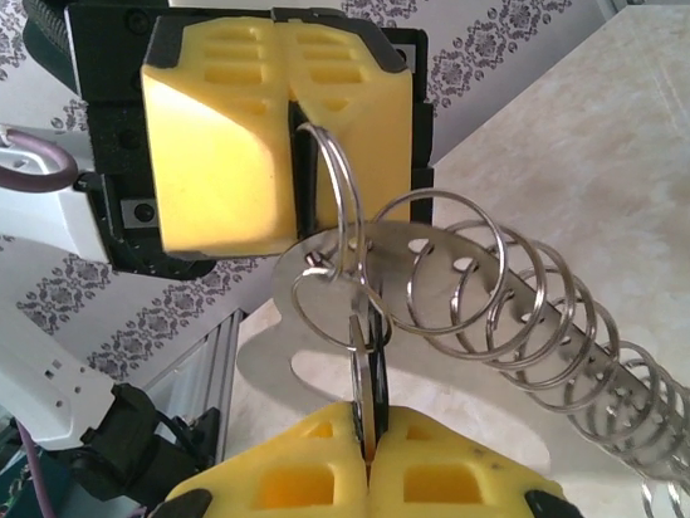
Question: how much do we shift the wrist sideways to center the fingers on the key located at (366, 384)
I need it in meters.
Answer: 0.001 m to the left.

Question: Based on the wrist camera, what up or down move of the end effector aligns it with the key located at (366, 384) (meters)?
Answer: 0.018 m up.

